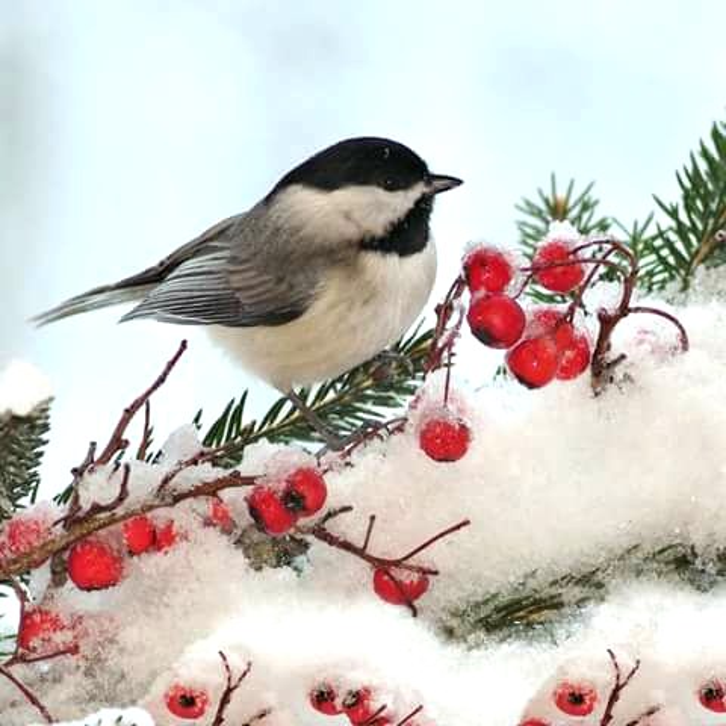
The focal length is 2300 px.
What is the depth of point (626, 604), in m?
0.422
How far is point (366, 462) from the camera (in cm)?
43.5
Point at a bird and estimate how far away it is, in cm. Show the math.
Location: (303, 269)
Opposite edges: (37, 324), (460, 182)
Span in pixels = √((460 - 37)² + (324 - 182)²) = 446 px
Real span ≈ 12.2 cm
Distance from the camera = focal length × real span / span in pixels = 2300 × 12.2 / 446 = 62.9 cm
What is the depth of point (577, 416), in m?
0.432
